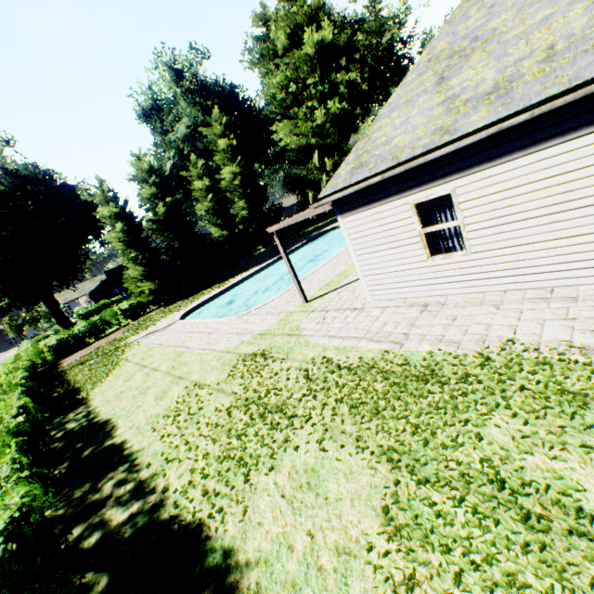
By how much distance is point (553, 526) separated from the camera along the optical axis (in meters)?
2.73

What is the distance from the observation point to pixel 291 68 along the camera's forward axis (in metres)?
30.0

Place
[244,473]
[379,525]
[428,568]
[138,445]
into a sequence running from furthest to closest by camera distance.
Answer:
[138,445]
[244,473]
[379,525]
[428,568]

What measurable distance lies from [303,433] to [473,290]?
17.1 feet

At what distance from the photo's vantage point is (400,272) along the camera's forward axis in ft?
26.6

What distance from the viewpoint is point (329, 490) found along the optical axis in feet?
13.0

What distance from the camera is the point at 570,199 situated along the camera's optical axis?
5.25 meters

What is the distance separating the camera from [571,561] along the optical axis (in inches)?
97.0

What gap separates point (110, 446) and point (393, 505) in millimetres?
7237

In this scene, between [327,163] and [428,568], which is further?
[327,163]

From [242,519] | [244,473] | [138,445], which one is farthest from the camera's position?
[138,445]

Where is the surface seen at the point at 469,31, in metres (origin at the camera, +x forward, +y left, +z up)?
(6.58, -3.81, 5.89)

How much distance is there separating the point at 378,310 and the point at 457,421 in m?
4.50

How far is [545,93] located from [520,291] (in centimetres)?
364

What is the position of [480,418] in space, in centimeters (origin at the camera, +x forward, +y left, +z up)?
(400, -247, -163)

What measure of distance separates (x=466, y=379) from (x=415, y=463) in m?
1.73

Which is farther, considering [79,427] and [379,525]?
[79,427]

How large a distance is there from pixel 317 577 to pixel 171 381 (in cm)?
811

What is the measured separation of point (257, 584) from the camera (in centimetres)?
329

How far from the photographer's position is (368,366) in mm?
6086

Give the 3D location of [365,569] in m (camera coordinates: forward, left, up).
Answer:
(3.01, -0.69, -2.76)

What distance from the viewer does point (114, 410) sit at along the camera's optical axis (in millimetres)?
9633

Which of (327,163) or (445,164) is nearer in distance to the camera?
(445,164)
